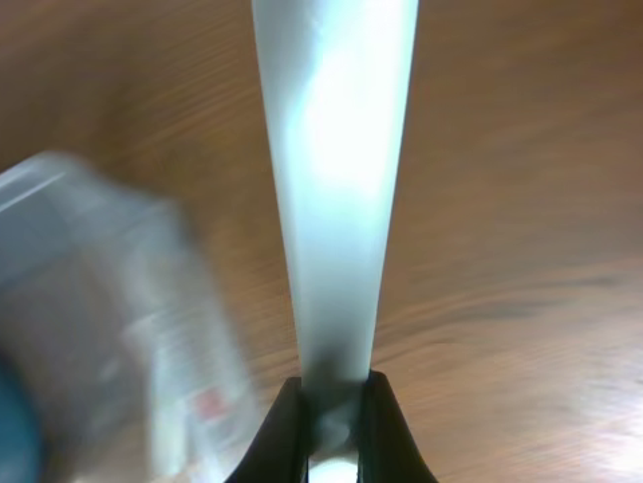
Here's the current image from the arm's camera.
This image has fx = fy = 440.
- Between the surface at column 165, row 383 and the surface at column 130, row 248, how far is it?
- Roughly 8.6 centimeters in a straight line.
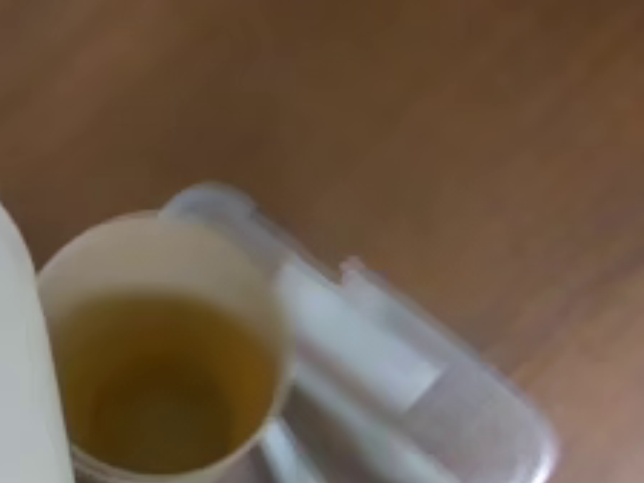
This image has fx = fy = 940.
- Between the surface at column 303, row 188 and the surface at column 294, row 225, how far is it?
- Roughly 2.2 centimeters in a straight line.
